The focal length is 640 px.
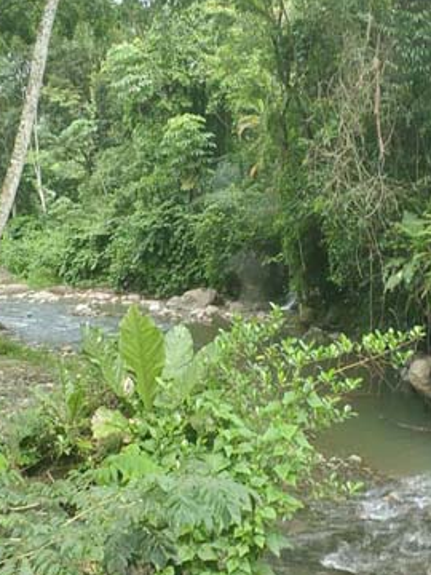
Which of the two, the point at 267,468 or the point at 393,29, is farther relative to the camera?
the point at 393,29

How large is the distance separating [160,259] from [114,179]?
5.76 m

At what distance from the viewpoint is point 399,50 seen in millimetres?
7986

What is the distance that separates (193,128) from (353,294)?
8163 mm

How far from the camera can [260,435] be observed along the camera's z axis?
326cm

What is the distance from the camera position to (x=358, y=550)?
4.50 meters

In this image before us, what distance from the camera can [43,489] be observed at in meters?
2.76

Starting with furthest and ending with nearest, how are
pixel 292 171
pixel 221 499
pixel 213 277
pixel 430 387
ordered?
pixel 213 277 → pixel 292 171 → pixel 430 387 → pixel 221 499

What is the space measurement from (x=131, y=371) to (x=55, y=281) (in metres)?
15.5

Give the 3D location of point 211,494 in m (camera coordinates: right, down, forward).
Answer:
(-0.01, 0.66, 2.14)

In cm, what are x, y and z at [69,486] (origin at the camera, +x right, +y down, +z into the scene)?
(-55, 75, 256)

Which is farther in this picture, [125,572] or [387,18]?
[387,18]

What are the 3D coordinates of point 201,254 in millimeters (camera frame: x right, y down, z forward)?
(-315, -813, 15498)

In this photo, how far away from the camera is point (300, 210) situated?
32.6ft

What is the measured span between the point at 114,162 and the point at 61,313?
7.95 meters

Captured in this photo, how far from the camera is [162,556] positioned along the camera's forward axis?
7.10 ft

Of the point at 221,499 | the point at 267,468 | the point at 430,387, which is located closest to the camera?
the point at 221,499

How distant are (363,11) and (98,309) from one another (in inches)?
364

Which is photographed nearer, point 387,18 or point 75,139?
point 387,18

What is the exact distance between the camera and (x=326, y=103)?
877cm

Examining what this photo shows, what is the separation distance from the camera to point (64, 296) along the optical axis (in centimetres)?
1747

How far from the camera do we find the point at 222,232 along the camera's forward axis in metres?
14.8

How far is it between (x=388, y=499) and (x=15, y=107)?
1886 cm
